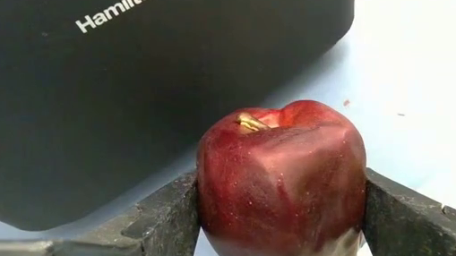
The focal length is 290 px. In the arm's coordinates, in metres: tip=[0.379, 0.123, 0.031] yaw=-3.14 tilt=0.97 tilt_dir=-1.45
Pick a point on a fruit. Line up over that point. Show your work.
Fruit: at (279, 187)
Going straight down, the gripper lands at: (279, 186)
Gap right in the image ≈ 0.002 m
Gap up in the image ≈ -0.013 m
Image right, in the arm's axes = (cos(yaw), sin(yaw)) = (cos(-3.14), sin(-3.14)) = (-1.000, -0.002)
Image up, in the arm's axes = (-sin(yaw), cos(yaw)) = (0.002, -1.000)
Move = gap right * image right + gap up * image up = 0.002 * (-1.000, -0.002) + (-0.013) * (0.002, -1.000) = (-0.002, 0.013) m
Goal = tip + move = (0.379, 0.123) + (-0.002, 0.013) = (0.377, 0.136) m
Distance to move = sqrt((-0.002)^2 + 0.013^2) = 0.013 m
Lined up before the move (within 0.02 m)? 0.013 < 0.02, so yes
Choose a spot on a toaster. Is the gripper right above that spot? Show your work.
Toaster: at (124, 71)
Going straight down, the gripper lands at: (279, 186)
Gap right in the image ≈ -0.061 m
Gap up in the image ≈ 0.047 m
Image right, in the arm's axes = (cos(yaw), sin(yaw)) = (cos(-3.14), sin(-3.14)) = (-1.000, -0.002)
Image up, in the arm's axes = (-sin(yaw), cos(yaw)) = (0.002, -1.000)
Move = gap right * image right + gap up * image up = -0.061 * (-1.000, -0.002) + 0.047 * (0.002, -1.000) = (0.061, -0.047) m
Goal = tip + move = (0.379, 0.123) + (0.061, -0.047) = (0.440, 0.076) m
Distance to move = sqrt(0.061^2 + (-0.047)^2) = 0.077 m
Lined up (within 0.02 m)? 0.077 >= 0.02, so no
